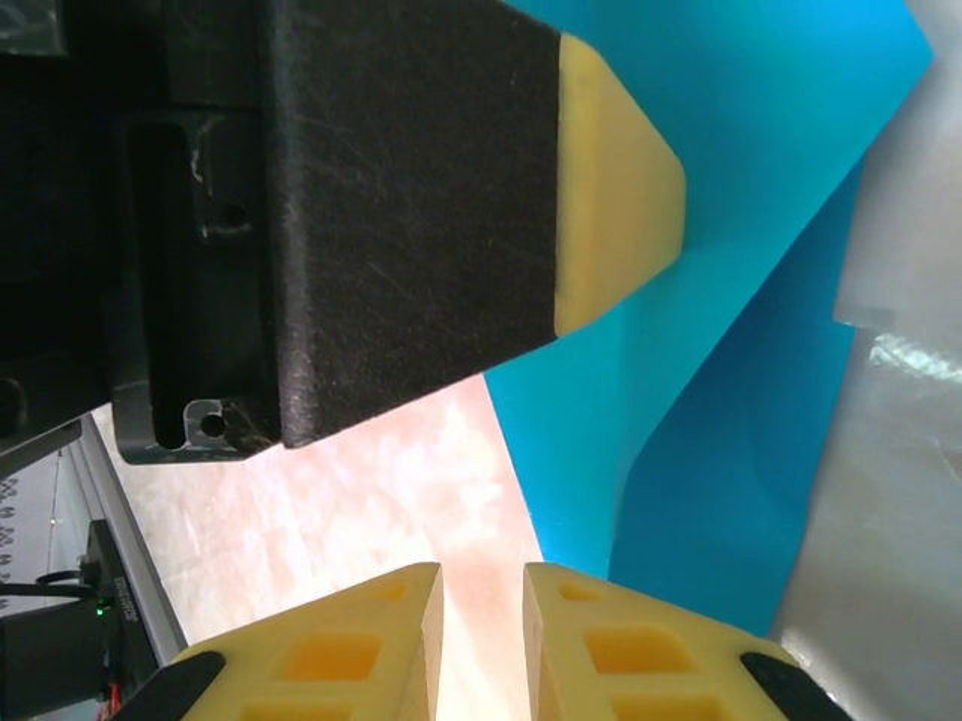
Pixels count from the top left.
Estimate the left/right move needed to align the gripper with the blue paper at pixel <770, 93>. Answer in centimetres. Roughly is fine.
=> 5cm to the right
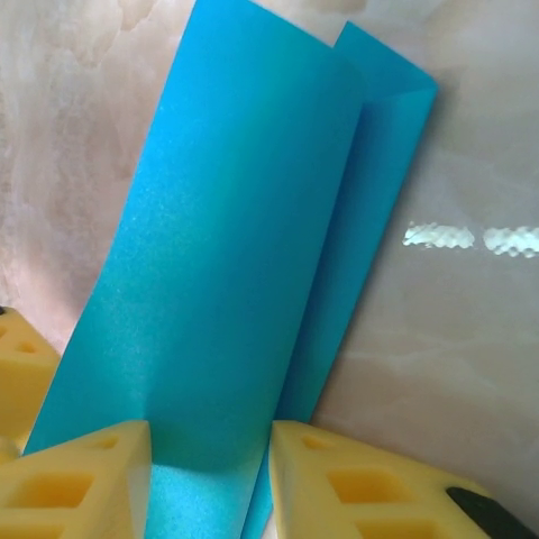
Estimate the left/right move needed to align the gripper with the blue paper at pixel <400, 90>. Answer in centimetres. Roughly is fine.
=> 3cm to the right
